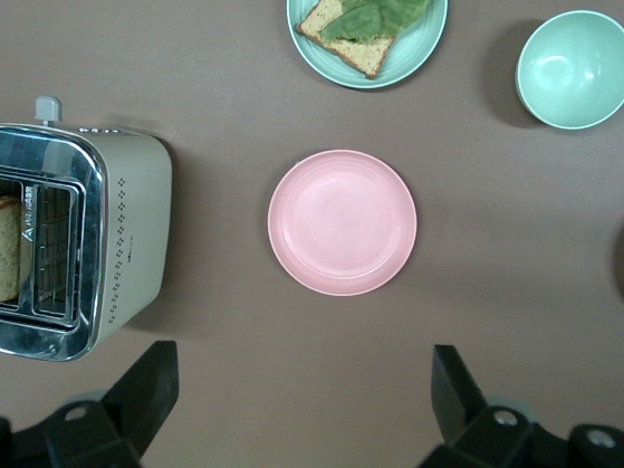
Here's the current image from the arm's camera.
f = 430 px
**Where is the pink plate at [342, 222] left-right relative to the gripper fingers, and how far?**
Right 22 mm

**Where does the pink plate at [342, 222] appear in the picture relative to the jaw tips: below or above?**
Above

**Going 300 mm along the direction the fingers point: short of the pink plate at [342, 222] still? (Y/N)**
Y

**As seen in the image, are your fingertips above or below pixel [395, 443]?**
Above

